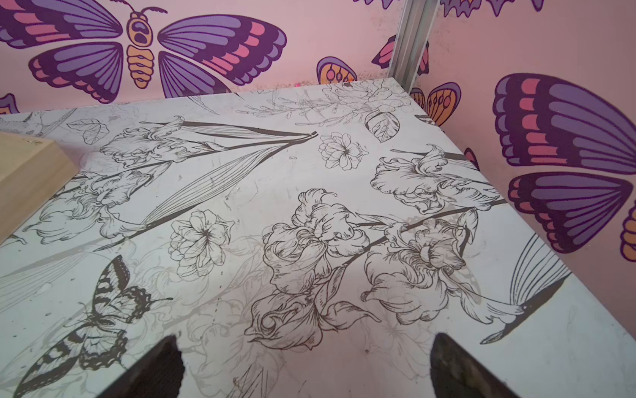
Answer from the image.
pixel (357, 170) depth value (cm): 28.6
pixel (578, 286) depth (from camera) (cm): 21.1
range pixel (578, 286) to pixel (82, 23) (cm): 57.8
range to pixel (82, 23) (cm): 31.0
